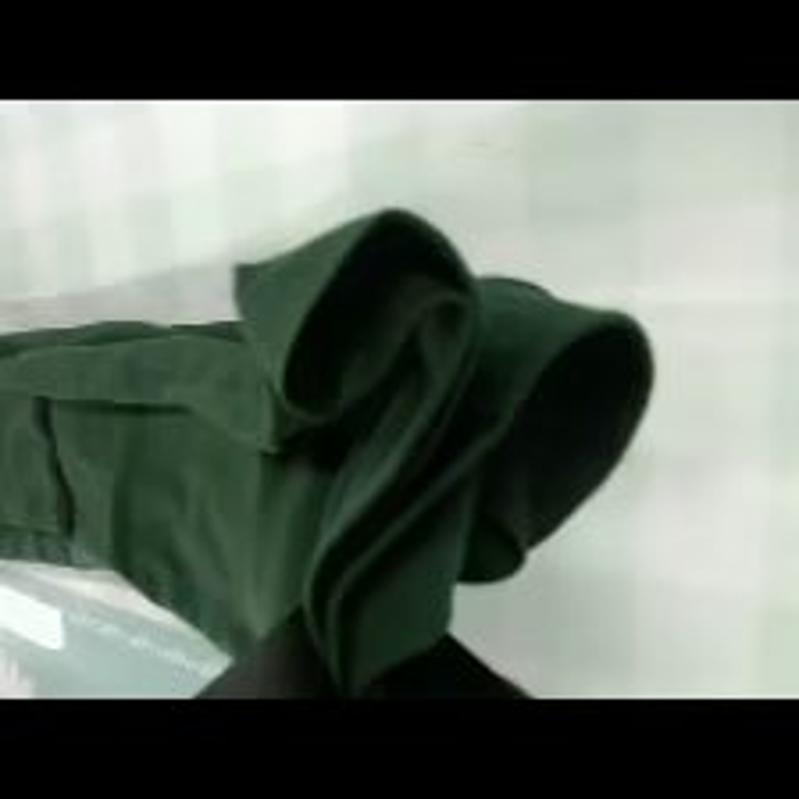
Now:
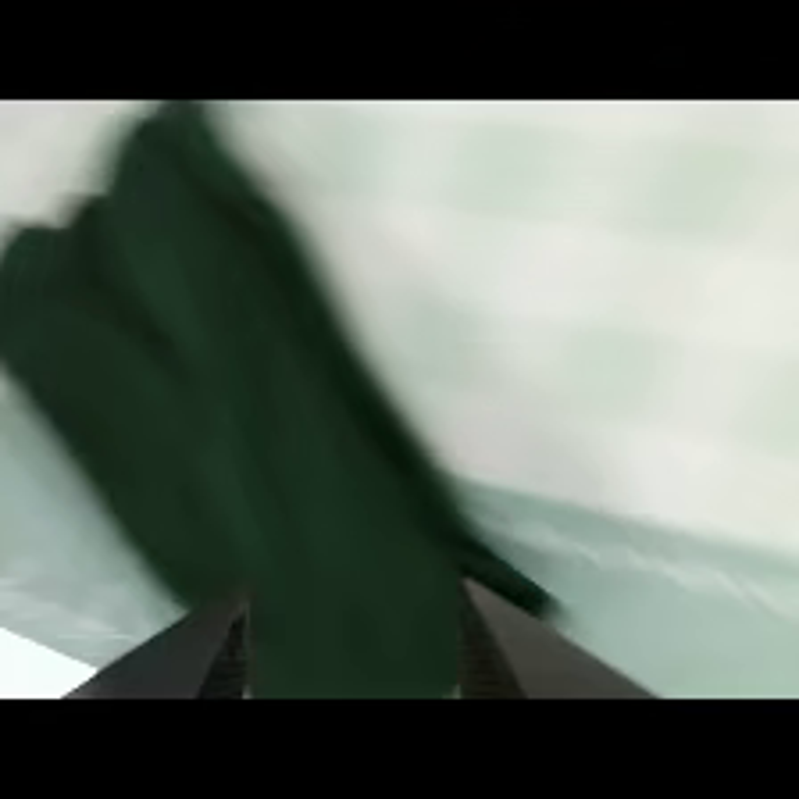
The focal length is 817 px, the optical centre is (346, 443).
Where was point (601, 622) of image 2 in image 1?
out of view
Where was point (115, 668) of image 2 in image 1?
on the gripper
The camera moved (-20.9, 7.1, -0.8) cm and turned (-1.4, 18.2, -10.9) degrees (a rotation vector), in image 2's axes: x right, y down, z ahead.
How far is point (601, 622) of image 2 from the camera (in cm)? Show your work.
Same point in image 1: out of view, so can't triangulate
Depth ~ 35.1 cm
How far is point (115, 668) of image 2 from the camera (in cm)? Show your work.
Same point in image 1: it moves with the camera, so can't triangulate
Depth ~ 14.1 cm
